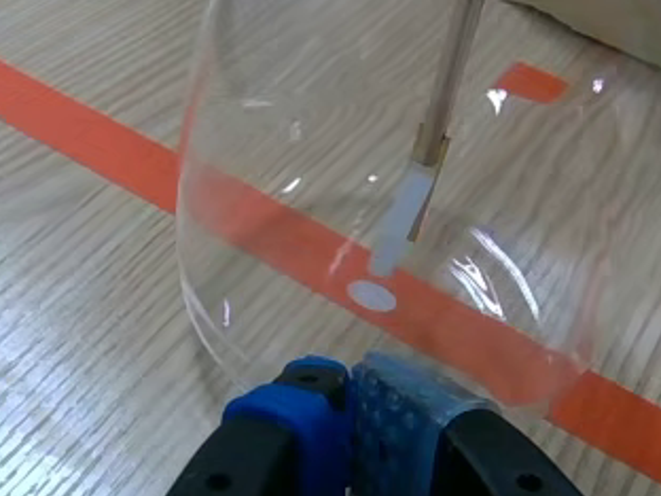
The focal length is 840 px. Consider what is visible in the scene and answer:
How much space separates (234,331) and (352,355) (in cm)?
2.7

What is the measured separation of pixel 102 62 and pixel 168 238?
0.250ft

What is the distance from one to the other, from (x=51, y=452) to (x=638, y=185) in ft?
0.59

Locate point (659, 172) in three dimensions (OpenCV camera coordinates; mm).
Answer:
(97, -21, 256)

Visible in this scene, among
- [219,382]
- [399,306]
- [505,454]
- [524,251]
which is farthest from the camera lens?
[524,251]

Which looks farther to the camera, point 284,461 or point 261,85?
point 261,85

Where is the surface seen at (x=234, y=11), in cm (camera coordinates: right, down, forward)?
(-3.2, -7.6, 28.0)

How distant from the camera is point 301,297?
0.20m

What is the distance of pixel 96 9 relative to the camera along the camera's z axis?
27.3 cm

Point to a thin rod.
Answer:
[467,26]

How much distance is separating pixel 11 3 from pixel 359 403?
0.20m

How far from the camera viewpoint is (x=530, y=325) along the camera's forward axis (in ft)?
0.67

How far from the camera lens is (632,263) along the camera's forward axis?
22.5 centimetres

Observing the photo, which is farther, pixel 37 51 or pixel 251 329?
pixel 37 51

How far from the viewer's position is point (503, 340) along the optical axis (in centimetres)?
19.9

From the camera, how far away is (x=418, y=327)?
0.20 meters

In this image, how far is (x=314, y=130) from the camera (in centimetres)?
24.3

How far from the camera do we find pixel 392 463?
0.13 m
